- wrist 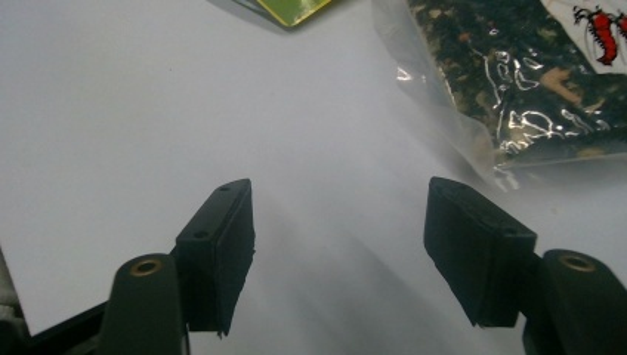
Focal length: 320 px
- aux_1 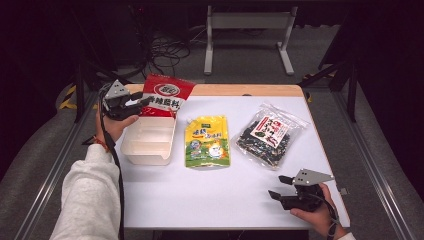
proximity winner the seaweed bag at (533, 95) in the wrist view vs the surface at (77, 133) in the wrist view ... The seaweed bag at (533, 95) in the wrist view
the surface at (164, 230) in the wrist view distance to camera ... 0.14 metres
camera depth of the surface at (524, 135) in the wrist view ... 0.13 metres
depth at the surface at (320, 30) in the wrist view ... 0.21 metres
